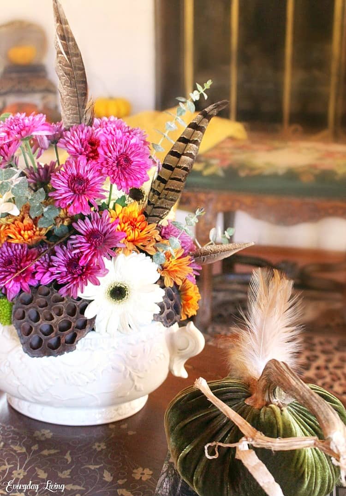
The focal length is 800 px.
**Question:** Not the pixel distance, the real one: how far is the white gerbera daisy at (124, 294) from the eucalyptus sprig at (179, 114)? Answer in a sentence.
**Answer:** The white gerbera daisy at (124, 294) and the eucalyptus sprig at (179, 114) sit about 218 mm from each other.

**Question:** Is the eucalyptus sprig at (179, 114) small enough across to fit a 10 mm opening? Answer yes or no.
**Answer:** no

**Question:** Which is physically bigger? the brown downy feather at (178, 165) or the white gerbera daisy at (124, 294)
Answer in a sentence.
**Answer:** Setting the brown downy feather at (178, 165) against the white gerbera daisy at (124, 294), the bigger one is the brown downy feather.

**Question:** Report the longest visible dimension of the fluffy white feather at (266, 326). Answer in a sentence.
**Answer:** Judging from the image, the fluffy white feather at (266, 326) is about 124 mm long.

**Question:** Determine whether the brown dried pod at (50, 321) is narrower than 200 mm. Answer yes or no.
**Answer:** yes

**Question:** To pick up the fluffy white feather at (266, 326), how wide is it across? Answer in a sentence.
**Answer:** Width-wise, the fluffy white feather at (266, 326) comes in at 62 mm.

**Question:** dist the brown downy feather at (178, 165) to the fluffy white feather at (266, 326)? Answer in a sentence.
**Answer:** A string stretched from the brown downy feather at (178, 165) to the fluffy white feather at (266, 326) would measure 206 mm.

